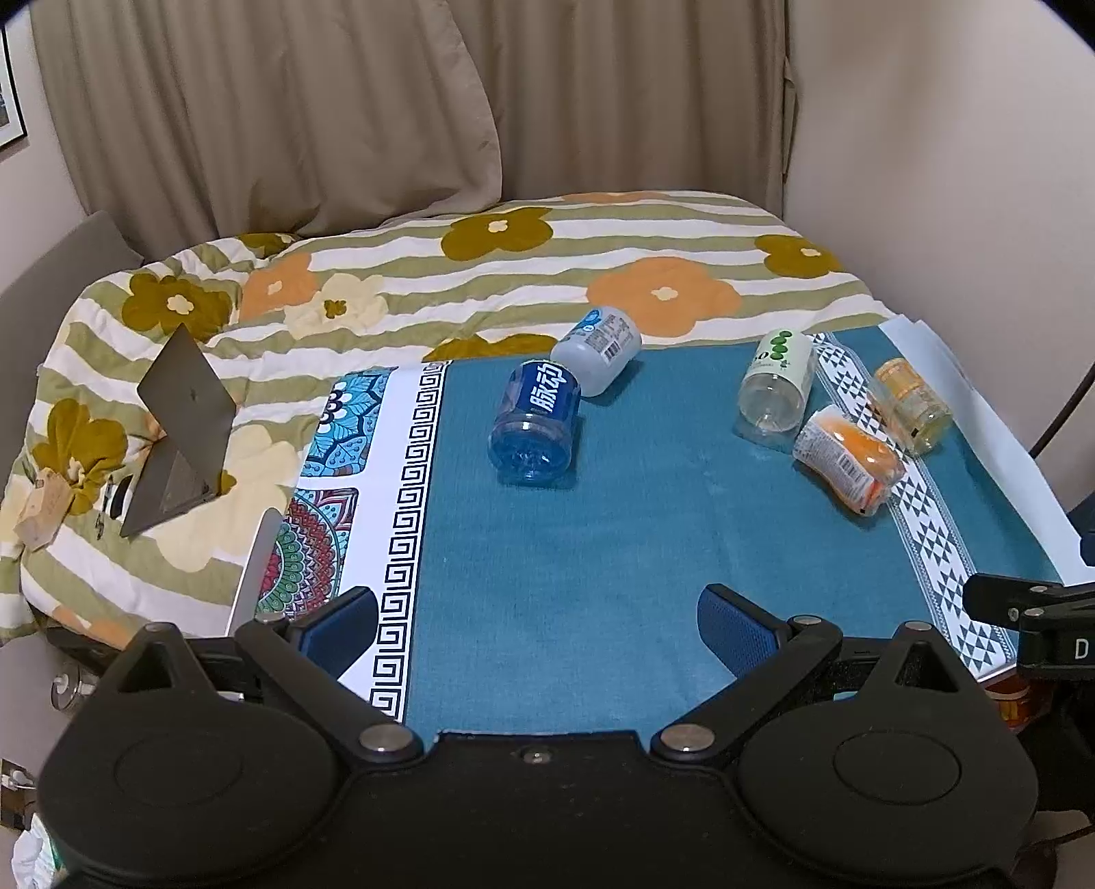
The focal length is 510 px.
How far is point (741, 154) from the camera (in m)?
1.279
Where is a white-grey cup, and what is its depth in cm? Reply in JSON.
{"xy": [597, 347], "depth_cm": 43.6}
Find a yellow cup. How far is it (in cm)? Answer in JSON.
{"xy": [912, 404], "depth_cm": 36.9}
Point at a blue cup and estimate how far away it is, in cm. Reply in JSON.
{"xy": [538, 422], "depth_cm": 37.6}
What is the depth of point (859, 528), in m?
0.354
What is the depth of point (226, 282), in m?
1.150
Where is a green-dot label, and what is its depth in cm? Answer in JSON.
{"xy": [781, 357], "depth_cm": 40.0}
